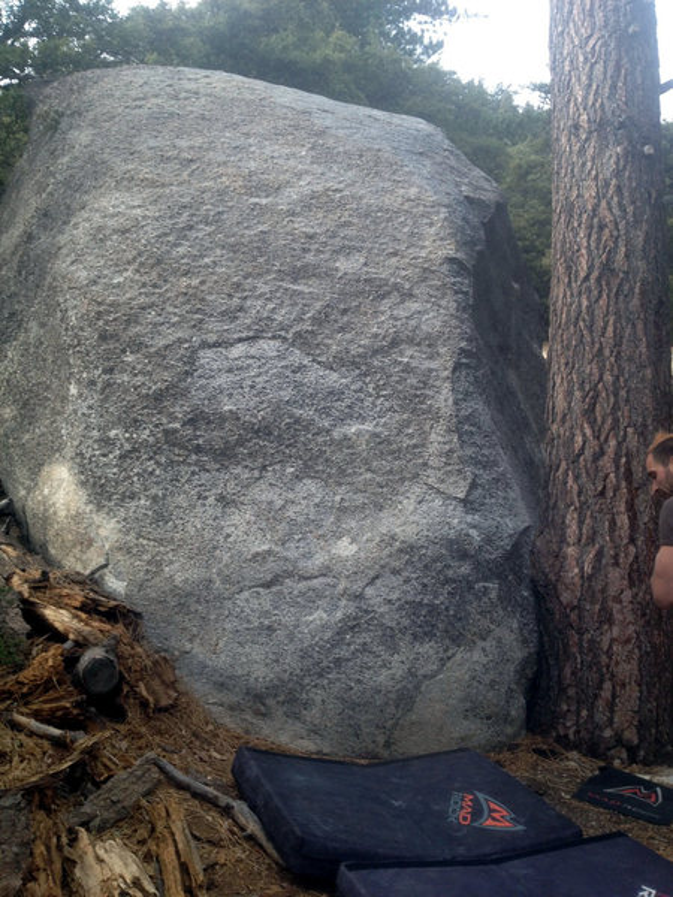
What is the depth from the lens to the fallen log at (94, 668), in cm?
316.8
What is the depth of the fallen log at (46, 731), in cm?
293.2
